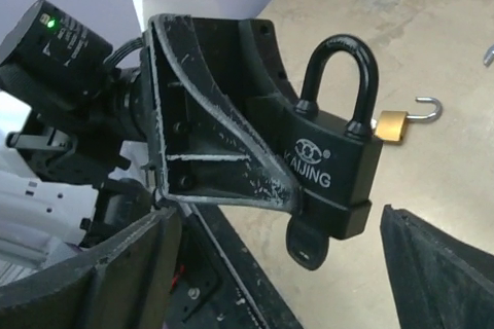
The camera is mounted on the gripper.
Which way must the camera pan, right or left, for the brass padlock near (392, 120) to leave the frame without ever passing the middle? left
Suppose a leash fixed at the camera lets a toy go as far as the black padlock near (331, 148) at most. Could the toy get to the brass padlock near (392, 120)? no
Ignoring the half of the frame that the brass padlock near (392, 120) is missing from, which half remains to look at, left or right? right
